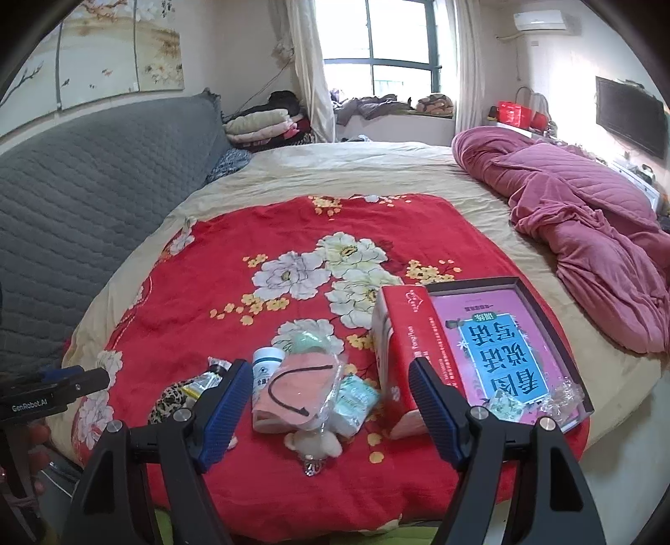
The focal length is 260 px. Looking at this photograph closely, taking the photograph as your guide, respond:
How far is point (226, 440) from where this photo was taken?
0.079 m

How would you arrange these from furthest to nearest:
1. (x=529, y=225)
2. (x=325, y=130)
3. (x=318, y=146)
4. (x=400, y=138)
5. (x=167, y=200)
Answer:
(x=400, y=138)
(x=325, y=130)
(x=318, y=146)
(x=167, y=200)
(x=529, y=225)

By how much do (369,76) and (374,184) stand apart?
2.920m

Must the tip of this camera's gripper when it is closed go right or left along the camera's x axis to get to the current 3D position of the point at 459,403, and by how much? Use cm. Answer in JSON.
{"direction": "right", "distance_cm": 4.5}

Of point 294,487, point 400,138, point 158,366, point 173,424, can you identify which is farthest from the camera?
point 400,138

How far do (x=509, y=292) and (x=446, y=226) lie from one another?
0.269m

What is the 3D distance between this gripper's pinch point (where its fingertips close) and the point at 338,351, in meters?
0.237

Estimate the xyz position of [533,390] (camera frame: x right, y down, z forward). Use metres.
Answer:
(0.293, 0.141, 0.270)

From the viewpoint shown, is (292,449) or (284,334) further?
(284,334)

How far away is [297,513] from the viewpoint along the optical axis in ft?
0.647

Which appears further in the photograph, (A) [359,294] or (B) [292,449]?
(A) [359,294]

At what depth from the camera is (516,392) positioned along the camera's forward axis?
0.275m

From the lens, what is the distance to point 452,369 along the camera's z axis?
0.243 metres

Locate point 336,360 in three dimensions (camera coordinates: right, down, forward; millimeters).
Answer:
(4, 73, 273)

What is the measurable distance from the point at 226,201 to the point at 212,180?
488mm

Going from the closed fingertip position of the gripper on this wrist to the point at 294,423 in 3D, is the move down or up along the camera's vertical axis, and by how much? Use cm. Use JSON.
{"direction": "down", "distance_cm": 8.9}

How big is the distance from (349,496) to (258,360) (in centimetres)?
20.4

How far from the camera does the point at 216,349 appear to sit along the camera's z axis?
0.374 meters

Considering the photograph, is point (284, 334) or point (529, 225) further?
point (529, 225)

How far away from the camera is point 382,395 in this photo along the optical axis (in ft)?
0.973

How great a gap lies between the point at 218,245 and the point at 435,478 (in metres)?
0.668

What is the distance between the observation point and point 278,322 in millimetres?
415

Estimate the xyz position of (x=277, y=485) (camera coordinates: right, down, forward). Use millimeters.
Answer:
(-61, 212, 221)

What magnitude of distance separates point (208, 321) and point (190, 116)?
1.415 metres

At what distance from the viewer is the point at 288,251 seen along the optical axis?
0.576 meters

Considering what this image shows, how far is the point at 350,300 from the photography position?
436 mm

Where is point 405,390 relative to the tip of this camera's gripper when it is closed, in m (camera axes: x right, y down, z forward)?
(0.070, 0.059, 0.102)
